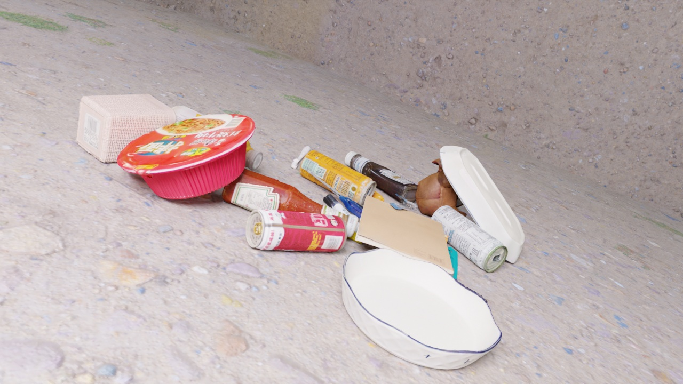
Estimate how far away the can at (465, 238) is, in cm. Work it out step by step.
Edges: (433, 212), (502, 264)
Real span ~ 15.6 cm
Span in pixels = sqrt((502 - 433)**2 + (264 - 212)**2) = 86 px
Focal length ~ 490 px
Distance from the camera = focal length * real span / span in pixels = 490 * 15.6 / 86 = 88.9 cm
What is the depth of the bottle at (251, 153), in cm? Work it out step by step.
Edges: (174, 106), (261, 164)
Real span ~ 18.6 cm
Span in pixels = sqrt((261 - 174)**2 + (164 - 106)**2) = 105 px
Distance from the camera = focal length * real span / span in pixels = 490 * 18.6 / 105 = 86.8 cm
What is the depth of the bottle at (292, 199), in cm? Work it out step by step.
Edges: (229, 183), (345, 225)
Real span ~ 18.8 cm
Span in pixels = sqrt((345 - 229)**2 + (225 - 183)**2) = 123 px
Distance from the camera = focal length * real span / span in pixels = 490 * 18.8 / 123 = 74.9 cm
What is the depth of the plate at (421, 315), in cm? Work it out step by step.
Edges: (345, 259), (482, 357)
Real span ~ 20.7 cm
Span in pixels = sqrt((482 - 345)**2 + (357 - 259)**2) = 168 px
Distance from the camera = focal length * real span / span in pixels = 490 * 20.7 / 168 = 60.4 cm
